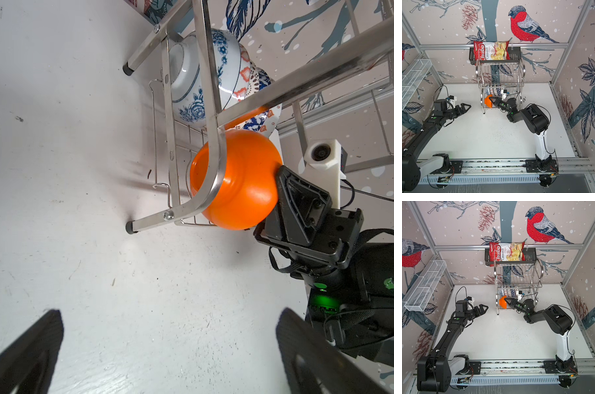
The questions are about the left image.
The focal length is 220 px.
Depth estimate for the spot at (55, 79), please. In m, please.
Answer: Roughly 0.238 metres from the viewpoint.
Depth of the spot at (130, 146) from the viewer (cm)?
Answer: Roughly 30.7 centimetres.
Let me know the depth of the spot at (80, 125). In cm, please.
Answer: 25.3 centimetres or so.
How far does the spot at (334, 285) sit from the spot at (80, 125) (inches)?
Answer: It's about 14.7 inches.
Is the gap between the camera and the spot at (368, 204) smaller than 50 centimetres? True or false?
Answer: false
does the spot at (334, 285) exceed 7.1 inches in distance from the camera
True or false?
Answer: true
